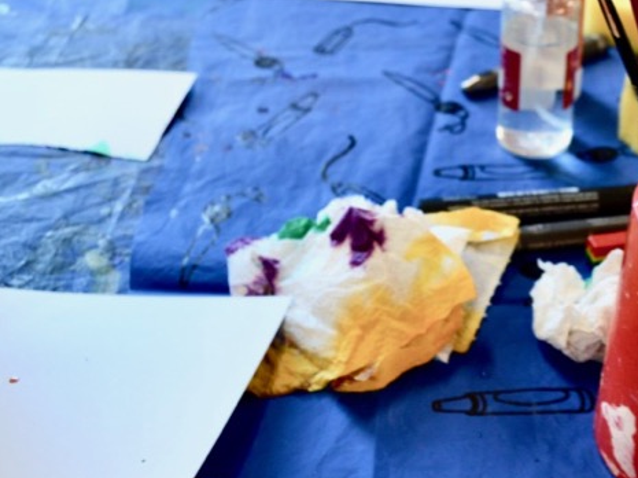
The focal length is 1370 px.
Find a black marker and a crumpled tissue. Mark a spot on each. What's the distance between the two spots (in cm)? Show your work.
Black marker: pixel (541, 203), depth ≈ 60.8 cm
Crumpled tissue: pixel (369, 290), depth ≈ 53.7 cm
Offset in the image plane ≈ 7.7 cm
Depth offset = 60.8 - 53.7 = 7.1 cm
Distance = sqrt(offset in the image plane^2 + depth offset^2) = sqrt(7.7^2 + 7.1^2) = 10.5 cm
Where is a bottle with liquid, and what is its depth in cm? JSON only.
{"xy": [539, 43], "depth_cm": 65.1}
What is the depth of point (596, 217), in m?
0.609
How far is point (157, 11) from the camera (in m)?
0.768
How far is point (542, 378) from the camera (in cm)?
53.7
